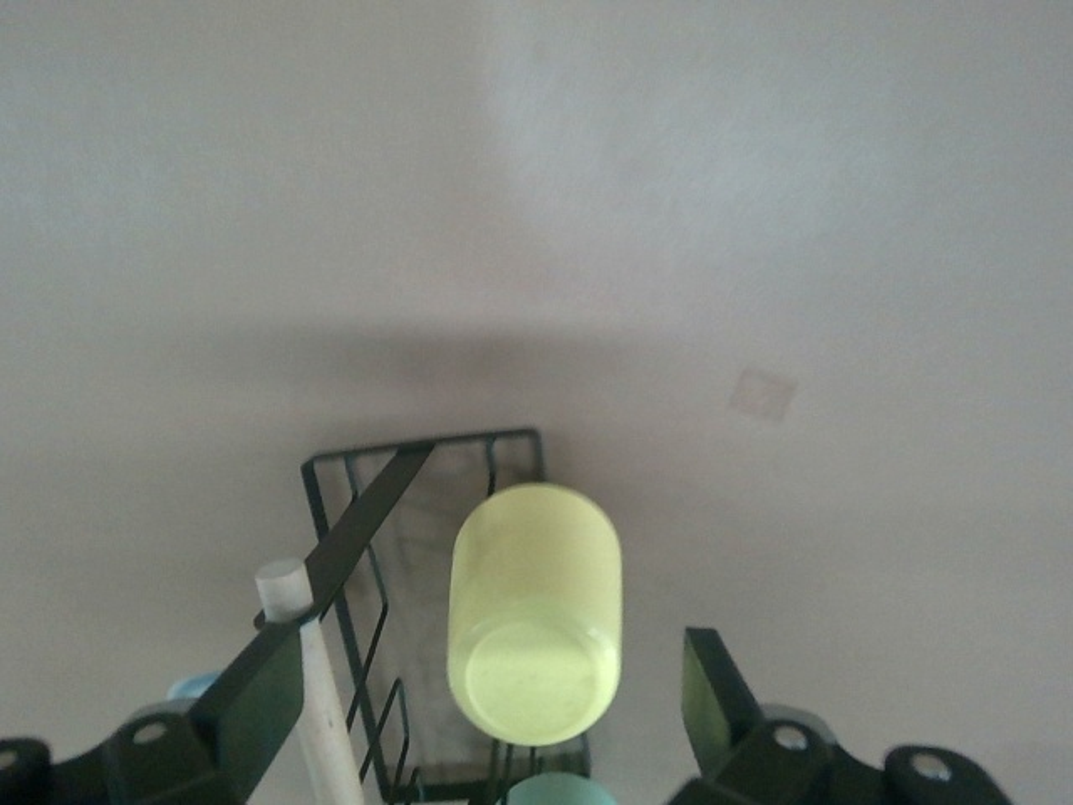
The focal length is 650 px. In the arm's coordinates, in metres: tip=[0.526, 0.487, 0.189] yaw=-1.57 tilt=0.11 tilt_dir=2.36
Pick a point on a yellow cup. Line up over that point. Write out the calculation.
Yellow cup: pixel (533, 628)
Where the gripper would land: (529, 509)
Gap right in the picture ≈ 0.006 m
Gap up in the picture ≈ -0.022 m
Picture right, in the arm's axes = (cos(yaw), sin(yaw)) = (cos(-1.57), sin(-1.57)) = (0.001, -1.000)
Picture up, in the arm's axes = (-sin(yaw), cos(yaw)) = (1.000, 0.001)
Move = gap right × picture right + gap up × picture up = 0.006 × (0.001, -1.000) + (-0.022) × (1.000, 0.001) = (-0.022, -0.006) m
New position = tip + move = (0.526, 0.487) + (-0.022, -0.006) = (0.504, 0.481) m
Distance to move = √((-0.022)² + (-0.006)²) = 0.023 m
Lined up before the move (within 0.02 m)? 0.023 ≥ 0.02, so no
